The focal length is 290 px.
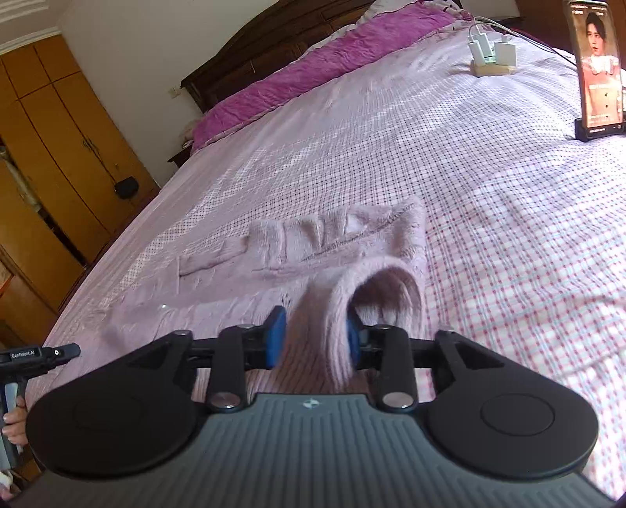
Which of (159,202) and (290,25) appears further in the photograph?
(290,25)

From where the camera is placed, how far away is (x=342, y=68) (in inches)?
48.04

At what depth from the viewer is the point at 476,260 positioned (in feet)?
0.58

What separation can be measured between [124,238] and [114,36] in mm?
2251

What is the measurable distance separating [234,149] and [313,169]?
0.71m

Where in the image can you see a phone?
(598, 66)

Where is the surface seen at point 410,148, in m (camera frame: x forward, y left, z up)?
(0.327, -0.116, 0.118)

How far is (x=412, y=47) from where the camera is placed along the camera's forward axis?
1.08m

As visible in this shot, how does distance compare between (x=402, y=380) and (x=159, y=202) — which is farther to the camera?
(x=159, y=202)

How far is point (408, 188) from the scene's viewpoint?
0.911ft

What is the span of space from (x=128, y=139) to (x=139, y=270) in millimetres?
2562

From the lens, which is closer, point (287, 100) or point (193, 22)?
point (287, 100)

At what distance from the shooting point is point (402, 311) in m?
0.14

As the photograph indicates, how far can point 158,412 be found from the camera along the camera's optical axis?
4.7cm

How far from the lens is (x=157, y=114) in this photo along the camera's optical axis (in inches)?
83.26

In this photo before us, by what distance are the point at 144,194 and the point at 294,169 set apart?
254.0cm

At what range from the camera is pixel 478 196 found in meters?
0.21

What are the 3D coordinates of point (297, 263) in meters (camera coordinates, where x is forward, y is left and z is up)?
(0.252, 0.014, -0.015)
